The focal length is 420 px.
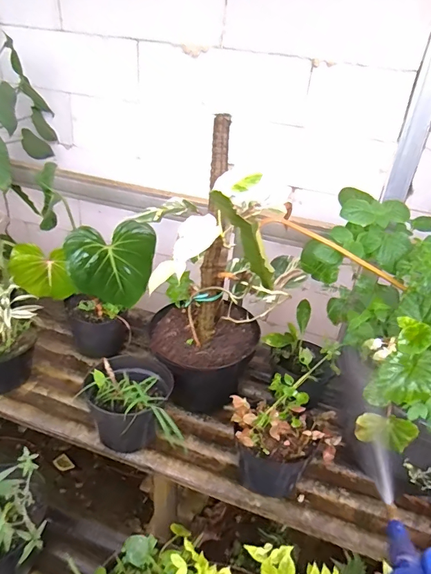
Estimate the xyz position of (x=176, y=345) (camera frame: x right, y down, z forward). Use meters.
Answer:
(-0.096, 0.143, 1.035)

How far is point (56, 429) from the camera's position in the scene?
97.3 cm

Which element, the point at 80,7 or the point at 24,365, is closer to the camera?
the point at 24,365

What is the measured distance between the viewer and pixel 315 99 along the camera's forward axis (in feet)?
4.427

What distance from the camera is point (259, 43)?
4.326ft

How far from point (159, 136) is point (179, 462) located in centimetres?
117.9

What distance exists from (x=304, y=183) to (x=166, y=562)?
3.924ft

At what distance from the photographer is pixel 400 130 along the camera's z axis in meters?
1.314

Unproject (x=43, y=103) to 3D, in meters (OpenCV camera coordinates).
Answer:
(-0.642, -0.686, 1.575)

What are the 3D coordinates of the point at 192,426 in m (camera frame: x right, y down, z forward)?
(-0.057, 0.341, 1.035)

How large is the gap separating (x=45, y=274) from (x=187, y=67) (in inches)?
34.18

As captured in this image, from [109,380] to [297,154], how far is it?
985 mm

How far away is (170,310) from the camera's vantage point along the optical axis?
110.7cm

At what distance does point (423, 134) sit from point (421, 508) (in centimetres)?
104.5

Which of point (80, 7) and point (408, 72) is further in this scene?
point (80, 7)

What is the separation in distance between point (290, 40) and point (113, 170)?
0.810 meters

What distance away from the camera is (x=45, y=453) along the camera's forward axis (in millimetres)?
1815

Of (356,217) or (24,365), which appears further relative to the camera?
(24,365)

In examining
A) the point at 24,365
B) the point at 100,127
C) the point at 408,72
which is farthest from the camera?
the point at 100,127

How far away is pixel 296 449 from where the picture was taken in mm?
849

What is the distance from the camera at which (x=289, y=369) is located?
1126 millimetres

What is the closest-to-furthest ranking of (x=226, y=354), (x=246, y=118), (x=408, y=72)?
(x=226, y=354)
(x=408, y=72)
(x=246, y=118)

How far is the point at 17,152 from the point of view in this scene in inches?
59.65
